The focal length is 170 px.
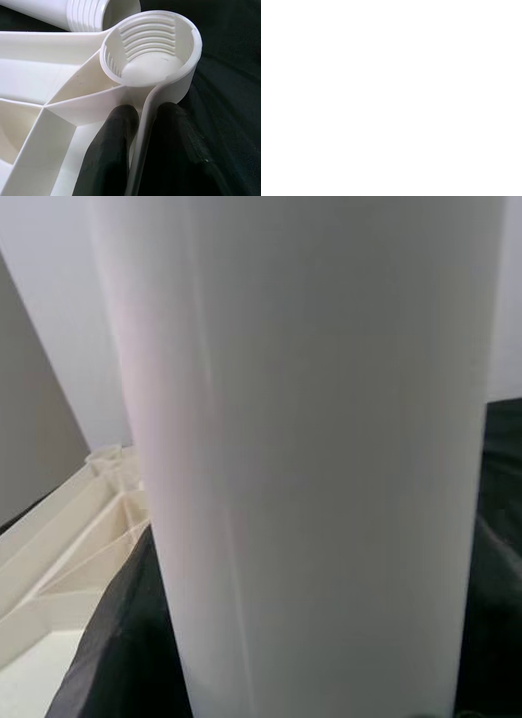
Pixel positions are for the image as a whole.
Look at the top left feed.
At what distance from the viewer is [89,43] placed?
11.0 centimetres

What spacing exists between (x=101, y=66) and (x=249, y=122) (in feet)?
0.29

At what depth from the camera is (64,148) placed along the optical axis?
0.12 metres

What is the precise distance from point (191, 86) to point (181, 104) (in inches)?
0.57

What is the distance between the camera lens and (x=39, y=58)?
151mm

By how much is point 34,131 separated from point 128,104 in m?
0.06

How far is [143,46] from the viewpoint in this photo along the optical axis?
0.387 ft

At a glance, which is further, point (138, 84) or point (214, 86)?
point (214, 86)

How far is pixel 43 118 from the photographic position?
0.330 feet

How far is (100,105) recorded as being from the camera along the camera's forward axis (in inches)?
3.82

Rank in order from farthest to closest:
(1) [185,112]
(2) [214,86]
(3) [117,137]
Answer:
(2) [214,86], (1) [185,112], (3) [117,137]

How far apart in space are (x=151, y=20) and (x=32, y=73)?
11.8cm

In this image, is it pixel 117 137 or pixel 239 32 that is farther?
pixel 239 32

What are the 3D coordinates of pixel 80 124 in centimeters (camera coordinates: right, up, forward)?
(-3.8, -2.0, 12.3)

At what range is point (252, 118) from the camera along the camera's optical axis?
0.10m

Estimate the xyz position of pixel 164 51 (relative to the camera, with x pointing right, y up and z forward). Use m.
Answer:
(0.023, 0.033, 0.119)

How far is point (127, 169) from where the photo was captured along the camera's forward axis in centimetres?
6.1
